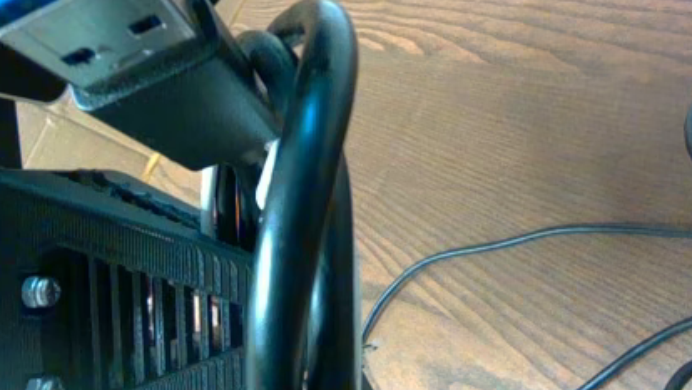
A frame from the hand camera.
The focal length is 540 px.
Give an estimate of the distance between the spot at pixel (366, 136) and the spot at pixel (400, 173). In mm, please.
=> 70 millimetres.
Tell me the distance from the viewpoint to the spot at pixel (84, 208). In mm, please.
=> 106 millimetres.
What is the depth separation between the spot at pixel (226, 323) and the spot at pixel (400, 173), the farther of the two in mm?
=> 346 millimetres.
